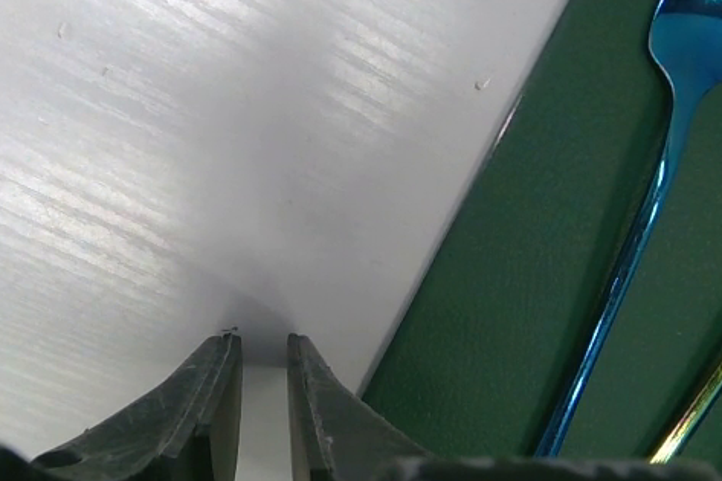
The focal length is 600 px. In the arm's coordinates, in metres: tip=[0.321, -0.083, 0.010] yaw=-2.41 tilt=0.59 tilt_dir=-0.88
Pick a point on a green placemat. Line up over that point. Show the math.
Green placemat: pixel (466, 379)
Spot straight below the gripper: (262, 342)
Offset right in the picture ≈ 0.053 m
Offset up in the picture ≈ -0.011 m
Picture right, in the arm's axes = (cos(yaw), sin(yaw)) = (cos(-2.41), sin(-2.41)) = (-0.744, -0.668)
Picture up, in the arm's axes = (-sin(yaw), cos(yaw)) = (0.668, -0.744)
Move = offset right · picture right + offset up · picture up = 0.053 · (-0.744, -0.668) + (-0.011) · (0.668, -0.744) = (-0.047, -0.027) m
Target = tip + move = (0.321, -0.083) + (-0.047, -0.027) = (0.274, -0.110) m
Distance to move = √((-0.047)² + (-0.027)²) = 0.054 m
Lined up to begin with (within 0.02 m)? 0.054 ≥ 0.02, so no
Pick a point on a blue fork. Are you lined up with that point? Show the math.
Blue fork: pixel (707, 20)
Spot straight below the gripper: (262, 342)
Offset right in the picture ≈ 0.094 m
Offset up in the picture ≈ 0.074 m
Picture right, in the arm's axes = (cos(yaw), sin(yaw)) = (cos(-2.41), sin(-2.41)) = (-0.744, -0.668)
Picture up, in the arm's axes = (-sin(yaw), cos(yaw)) = (0.668, -0.744)
Move = offset right · picture right + offset up · picture up = 0.094 · (-0.744, -0.668) + 0.074 · (0.668, -0.744) = (-0.021, -0.118) m
Target = tip + move = (0.321, -0.083) + (-0.021, -0.118) = (0.300, -0.201) m
Distance to move = √((-0.021)² + (-0.118)²) = 0.120 m
Lined up (within 0.02 m)? 0.120 ≥ 0.02, so no
